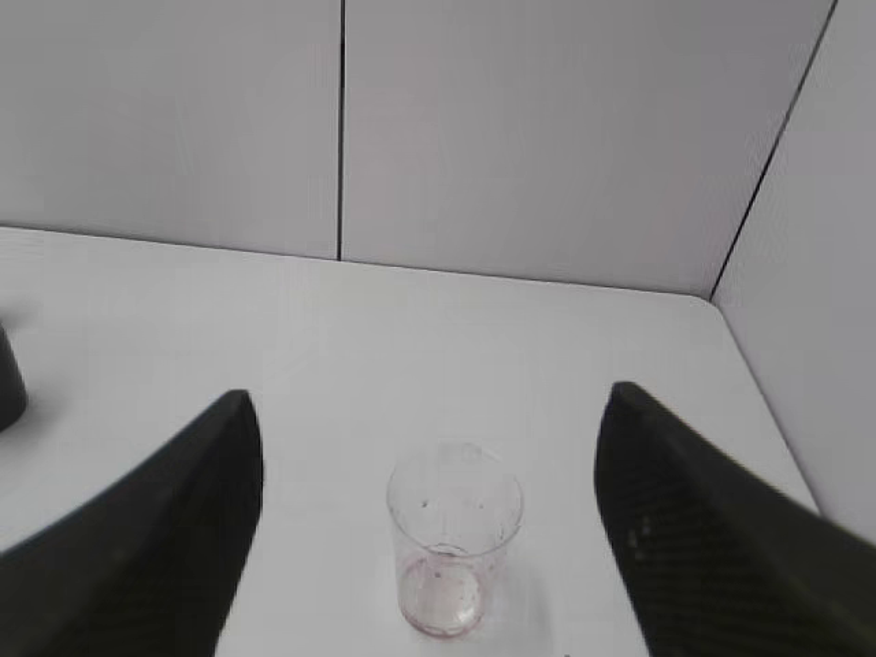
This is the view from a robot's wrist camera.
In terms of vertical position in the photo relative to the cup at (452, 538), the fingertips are further up.
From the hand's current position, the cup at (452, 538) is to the right.
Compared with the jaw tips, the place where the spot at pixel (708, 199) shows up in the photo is higher.
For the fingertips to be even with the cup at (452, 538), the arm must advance 0.23 m.
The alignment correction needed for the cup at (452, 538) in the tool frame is 0.01 m to the right and 0.24 m down.
